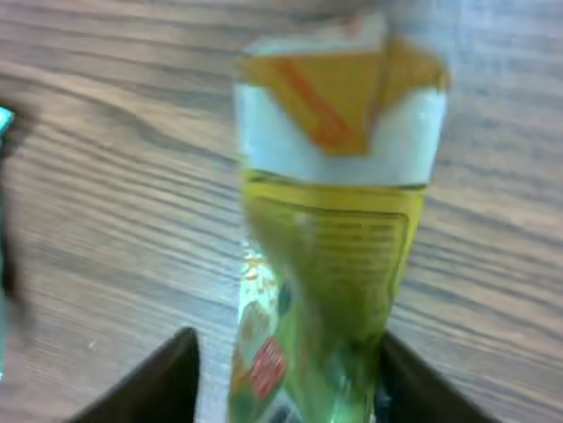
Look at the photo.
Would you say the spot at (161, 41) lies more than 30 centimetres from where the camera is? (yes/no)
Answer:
No.
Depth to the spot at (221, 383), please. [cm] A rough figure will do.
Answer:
~17 centimetres.
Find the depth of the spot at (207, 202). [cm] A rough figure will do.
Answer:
~14 centimetres.
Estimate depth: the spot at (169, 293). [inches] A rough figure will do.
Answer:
~6 inches.
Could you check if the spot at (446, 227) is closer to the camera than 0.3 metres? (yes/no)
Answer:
Yes.
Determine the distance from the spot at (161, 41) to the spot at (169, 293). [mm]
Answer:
~95 millimetres.
